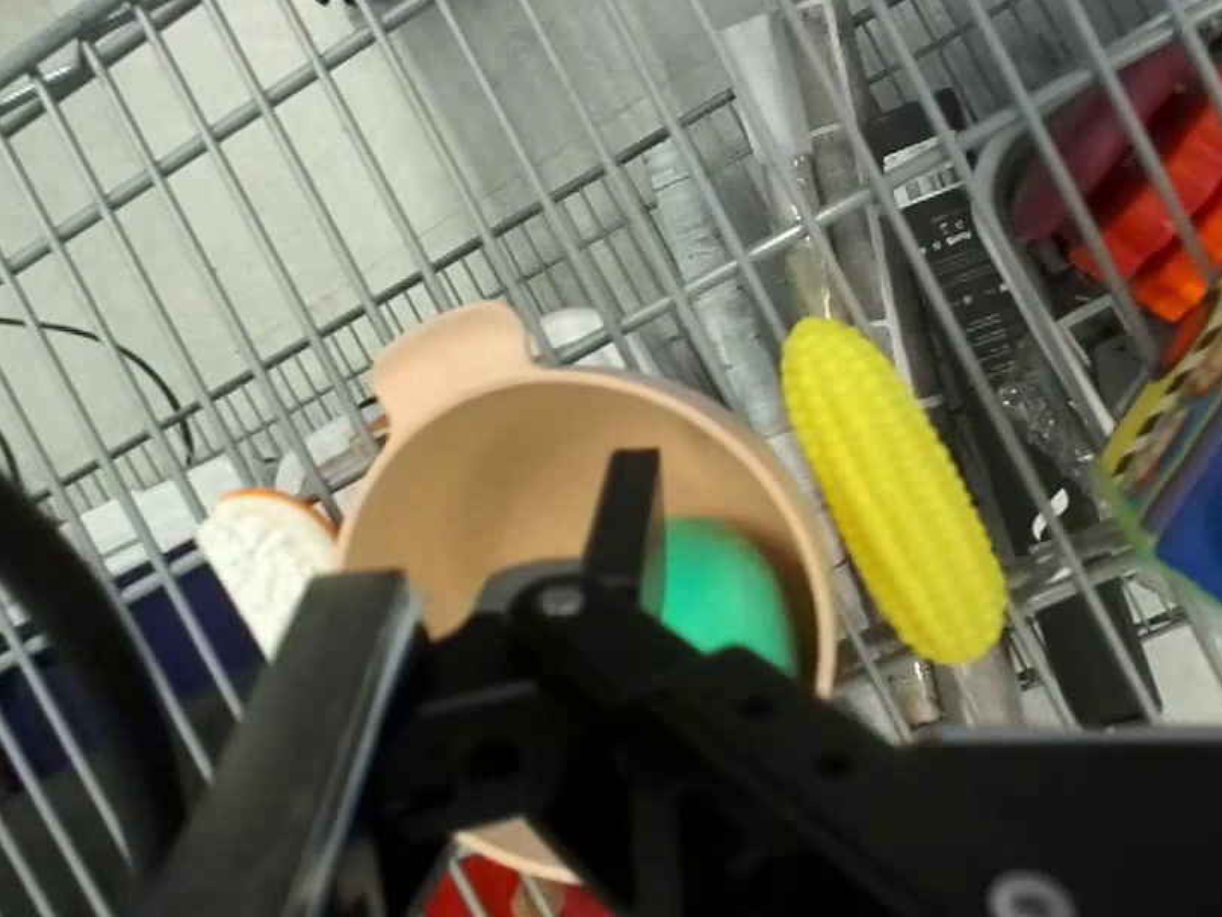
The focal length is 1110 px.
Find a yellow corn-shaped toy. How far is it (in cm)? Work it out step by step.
Pixel: (876, 453)
Edge pixels: (814, 318), (971, 660)
Size in the image = √((971 − 814)² + (660 − 318)²) = 376 px
Actual size ≈ 9.1 cm
Depth = focal length × actual size ÷ size in the image = 1110 × 9.1 ÷ 376 = 26.9 cm
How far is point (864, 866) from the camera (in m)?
0.073
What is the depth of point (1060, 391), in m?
0.717
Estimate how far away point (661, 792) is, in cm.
9.5
